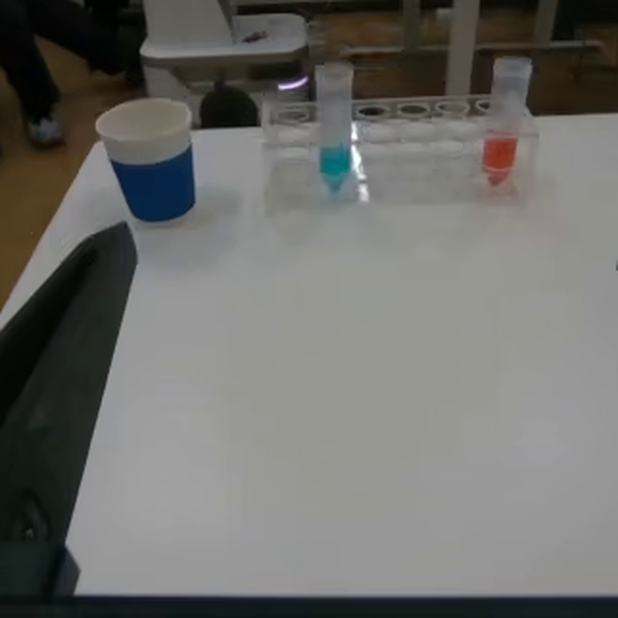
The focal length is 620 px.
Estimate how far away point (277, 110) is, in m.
0.57
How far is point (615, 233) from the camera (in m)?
0.53
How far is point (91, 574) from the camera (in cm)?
31.9
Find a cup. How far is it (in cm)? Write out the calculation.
Location: (144, 125)
Opposite edges: (142, 101), (149, 222)
Span in the image = √((149 − 142)² + (222 − 101)²) = 121 px
True span ≈ 10.5 cm
Distance = focal length × true span ÷ span in the image = 620 × 10.5 ÷ 121 = 53.8 cm
